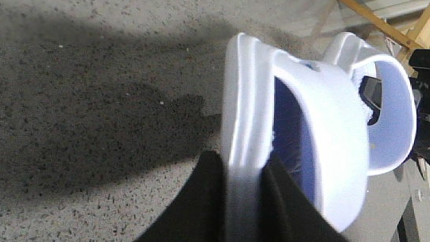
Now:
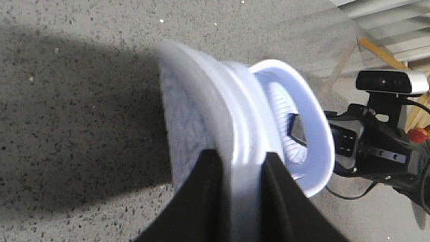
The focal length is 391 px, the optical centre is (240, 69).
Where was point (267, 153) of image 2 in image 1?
moved
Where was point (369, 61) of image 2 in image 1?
[349, 19]
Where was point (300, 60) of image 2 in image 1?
[279, 16]
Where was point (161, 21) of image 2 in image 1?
out of view
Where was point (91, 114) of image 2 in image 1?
[42, 74]
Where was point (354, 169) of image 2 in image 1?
moved
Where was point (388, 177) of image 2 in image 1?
moved
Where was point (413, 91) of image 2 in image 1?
moved
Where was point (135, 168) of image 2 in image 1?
[98, 133]
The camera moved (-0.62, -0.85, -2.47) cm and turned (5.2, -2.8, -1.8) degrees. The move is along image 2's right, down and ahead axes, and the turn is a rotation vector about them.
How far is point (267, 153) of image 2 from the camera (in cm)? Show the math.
Same point in image 1: it moved, so can't triangulate
Depth by eye ≈ 10.7 cm
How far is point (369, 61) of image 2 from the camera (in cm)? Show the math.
Same point in image 1: (349, 19)
Lens distortion: small
Corrected for the turn = (349, 19) rotated by (-5.2, 2.8, 1.8) degrees = (370, 58)
Disparity in y = 58 - 61 = -3 px, too small to triangulate
Depth by eye ≈ 102.2 cm
